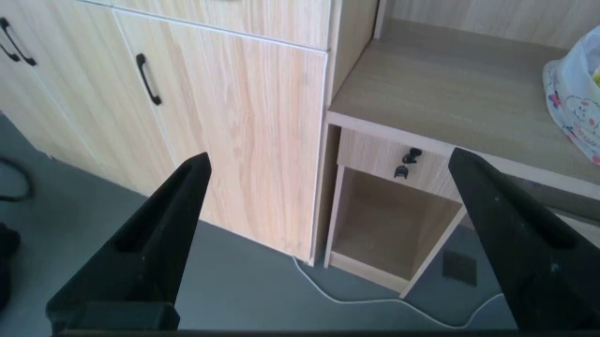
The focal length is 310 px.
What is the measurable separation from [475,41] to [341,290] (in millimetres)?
784

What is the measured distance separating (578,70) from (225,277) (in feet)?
3.248

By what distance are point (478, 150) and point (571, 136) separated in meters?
0.165

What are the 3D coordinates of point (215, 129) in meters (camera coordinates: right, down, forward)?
(-0.197, -0.096, 0.684)

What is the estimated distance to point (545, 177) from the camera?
0.468m

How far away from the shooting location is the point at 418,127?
51.5 centimetres

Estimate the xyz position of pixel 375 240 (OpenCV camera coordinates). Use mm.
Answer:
(224, 210, 965)

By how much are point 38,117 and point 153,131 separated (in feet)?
1.736

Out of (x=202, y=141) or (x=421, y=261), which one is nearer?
(x=202, y=141)

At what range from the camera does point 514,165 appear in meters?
0.473

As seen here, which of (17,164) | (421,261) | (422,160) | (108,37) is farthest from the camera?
(17,164)

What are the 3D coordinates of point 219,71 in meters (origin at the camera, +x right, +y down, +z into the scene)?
(-0.155, -0.187, 0.565)

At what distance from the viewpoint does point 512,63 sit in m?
0.659

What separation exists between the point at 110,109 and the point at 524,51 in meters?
1.007

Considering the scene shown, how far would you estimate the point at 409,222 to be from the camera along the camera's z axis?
1001mm

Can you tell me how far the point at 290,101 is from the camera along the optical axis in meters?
0.555

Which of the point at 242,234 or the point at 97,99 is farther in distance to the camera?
the point at 242,234

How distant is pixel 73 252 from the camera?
3.359ft

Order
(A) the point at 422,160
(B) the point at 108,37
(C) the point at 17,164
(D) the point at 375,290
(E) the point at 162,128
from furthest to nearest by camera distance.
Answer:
1. (C) the point at 17,164
2. (D) the point at 375,290
3. (E) the point at 162,128
4. (B) the point at 108,37
5. (A) the point at 422,160

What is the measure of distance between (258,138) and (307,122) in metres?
0.130

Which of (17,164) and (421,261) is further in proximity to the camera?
(17,164)

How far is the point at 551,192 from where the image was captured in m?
0.517

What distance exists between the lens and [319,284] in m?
0.991
